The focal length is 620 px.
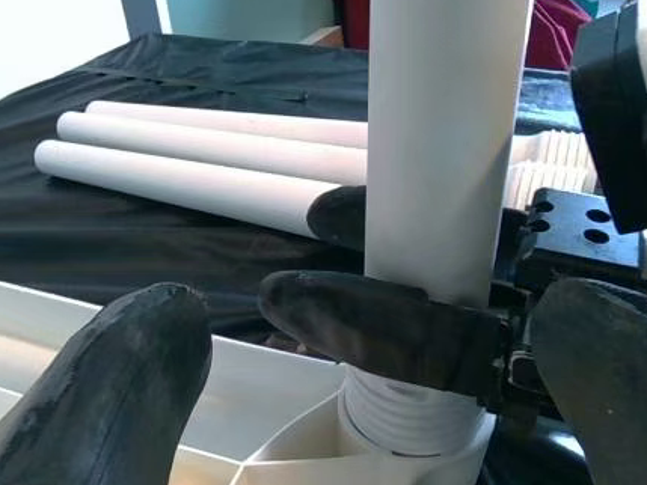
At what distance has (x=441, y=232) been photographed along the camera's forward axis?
15.0cm

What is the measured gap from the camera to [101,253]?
34.9cm

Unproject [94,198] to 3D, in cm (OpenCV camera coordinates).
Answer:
(-15.3, -2.9, 41.0)

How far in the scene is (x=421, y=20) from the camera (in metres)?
0.13

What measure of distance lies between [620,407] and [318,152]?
12.26 inches

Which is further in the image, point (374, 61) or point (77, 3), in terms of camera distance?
point (77, 3)

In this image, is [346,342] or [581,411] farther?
[346,342]

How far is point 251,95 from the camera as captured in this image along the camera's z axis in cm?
61.9

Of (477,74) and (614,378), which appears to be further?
(477,74)

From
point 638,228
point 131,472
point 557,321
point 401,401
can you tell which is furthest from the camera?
point 401,401

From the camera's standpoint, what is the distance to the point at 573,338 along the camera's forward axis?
8.9cm

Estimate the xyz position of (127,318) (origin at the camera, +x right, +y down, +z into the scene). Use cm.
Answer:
(-2.6, 1.0, 8.0)

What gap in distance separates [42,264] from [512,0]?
30.1 centimetres

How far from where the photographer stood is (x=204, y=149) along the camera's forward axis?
1.330 ft

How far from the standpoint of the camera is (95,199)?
1.338ft

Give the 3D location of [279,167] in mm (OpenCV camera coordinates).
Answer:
(-27, -45, 379)

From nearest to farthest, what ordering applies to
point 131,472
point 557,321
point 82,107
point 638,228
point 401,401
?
point 131,472
point 557,321
point 638,228
point 401,401
point 82,107

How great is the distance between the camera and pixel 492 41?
132mm

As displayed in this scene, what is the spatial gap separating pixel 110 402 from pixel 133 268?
0.28 meters

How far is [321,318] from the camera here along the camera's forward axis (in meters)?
0.16

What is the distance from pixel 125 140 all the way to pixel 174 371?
0.39 metres

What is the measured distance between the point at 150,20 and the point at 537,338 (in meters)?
0.95

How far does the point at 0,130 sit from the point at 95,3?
1.180 feet
